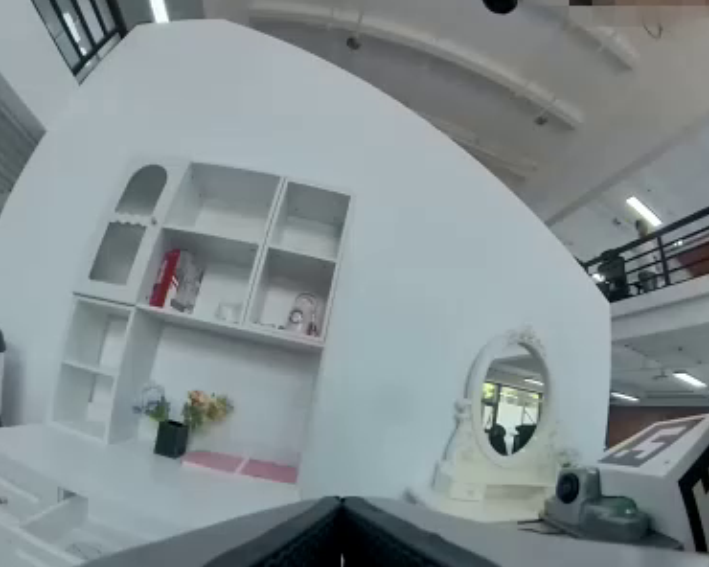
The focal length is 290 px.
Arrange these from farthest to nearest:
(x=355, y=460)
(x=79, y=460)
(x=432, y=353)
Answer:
(x=432, y=353)
(x=355, y=460)
(x=79, y=460)

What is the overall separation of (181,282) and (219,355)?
0.329 m

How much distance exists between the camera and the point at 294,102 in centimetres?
163.6

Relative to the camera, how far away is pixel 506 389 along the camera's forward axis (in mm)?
1320

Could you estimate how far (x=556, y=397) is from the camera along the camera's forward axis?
4.249ft

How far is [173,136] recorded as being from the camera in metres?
1.398

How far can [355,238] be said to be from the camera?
54.84 inches

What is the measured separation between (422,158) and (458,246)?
0.576m

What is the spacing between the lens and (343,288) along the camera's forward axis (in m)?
1.293

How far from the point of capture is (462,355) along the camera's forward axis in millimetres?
1319

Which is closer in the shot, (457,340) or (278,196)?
(278,196)

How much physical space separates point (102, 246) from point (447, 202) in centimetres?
163.6

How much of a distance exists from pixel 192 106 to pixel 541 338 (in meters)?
2.320

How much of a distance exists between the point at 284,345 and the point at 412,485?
836 mm

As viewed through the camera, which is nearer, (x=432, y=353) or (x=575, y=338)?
(x=432, y=353)

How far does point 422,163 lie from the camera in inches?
65.89

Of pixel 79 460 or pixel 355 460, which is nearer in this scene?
pixel 79 460

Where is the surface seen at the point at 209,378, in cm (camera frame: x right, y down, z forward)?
(-58.8, 36.4, 104.2)

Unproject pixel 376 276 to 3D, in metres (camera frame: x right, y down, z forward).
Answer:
(0.101, -0.032, 1.350)

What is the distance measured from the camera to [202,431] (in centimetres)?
95.5

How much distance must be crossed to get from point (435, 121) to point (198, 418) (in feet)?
17.193

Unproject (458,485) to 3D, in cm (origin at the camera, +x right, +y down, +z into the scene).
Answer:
(44.3, 79.1, 95.0)

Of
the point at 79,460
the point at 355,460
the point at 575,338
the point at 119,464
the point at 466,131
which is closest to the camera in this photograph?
the point at 79,460
